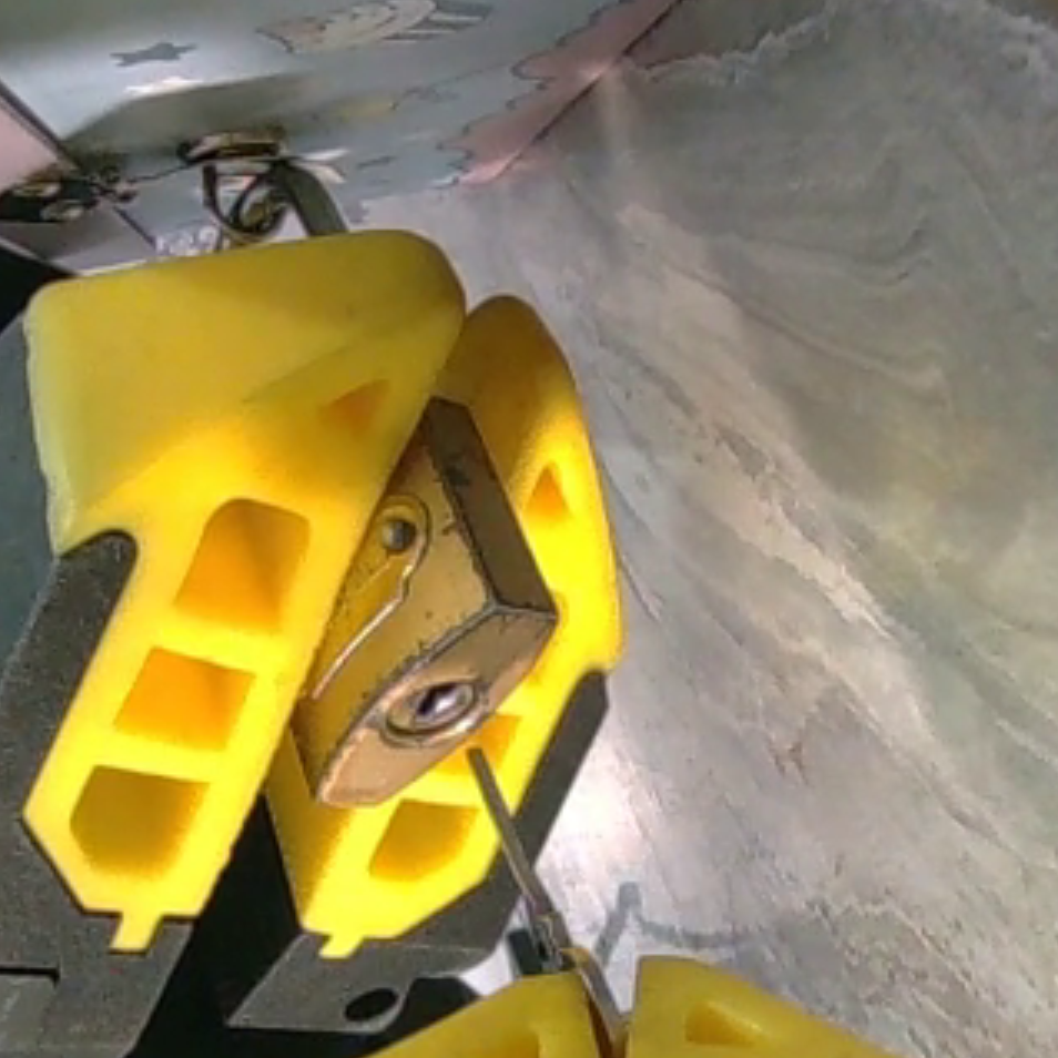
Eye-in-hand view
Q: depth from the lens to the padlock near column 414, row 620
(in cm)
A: That's 10.6 cm.
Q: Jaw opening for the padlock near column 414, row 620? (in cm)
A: About 1.8 cm, judging by the image.
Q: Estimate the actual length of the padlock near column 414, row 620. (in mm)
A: It's about 31 mm long.
